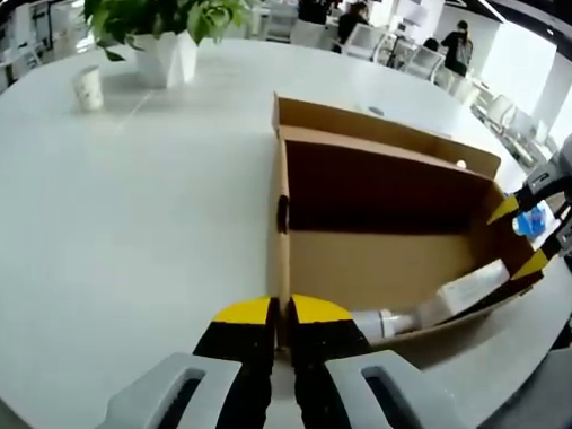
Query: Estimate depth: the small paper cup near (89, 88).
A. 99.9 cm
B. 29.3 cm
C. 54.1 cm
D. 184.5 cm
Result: B. 29.3 cm
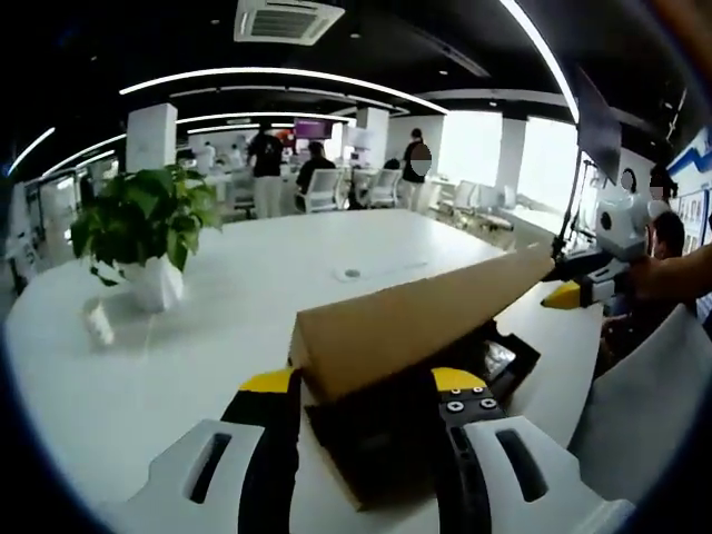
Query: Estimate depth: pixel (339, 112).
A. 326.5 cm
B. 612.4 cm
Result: B. 612.4 cm
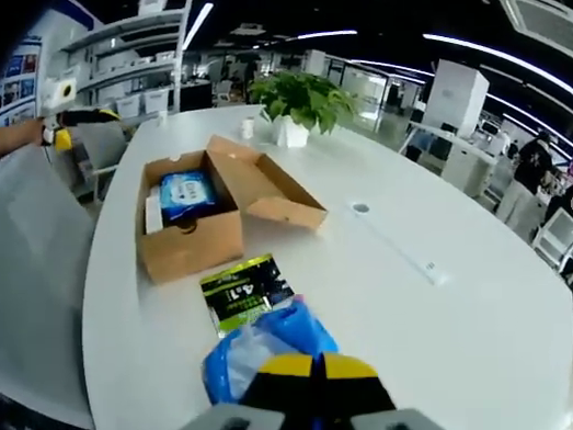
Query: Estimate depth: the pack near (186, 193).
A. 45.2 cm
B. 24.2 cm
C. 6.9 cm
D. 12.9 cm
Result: A. 45.2 cm
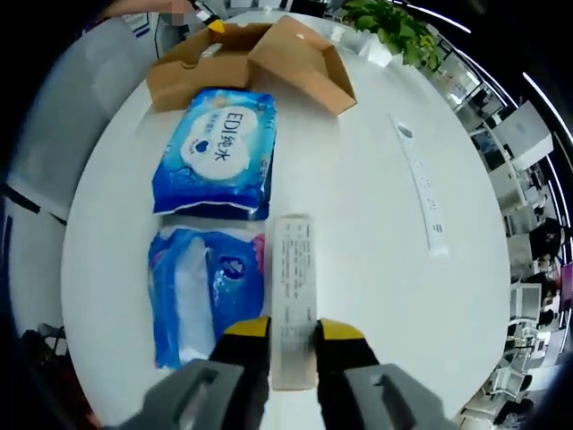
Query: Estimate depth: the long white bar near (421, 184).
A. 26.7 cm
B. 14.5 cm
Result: A. 26.7 cm
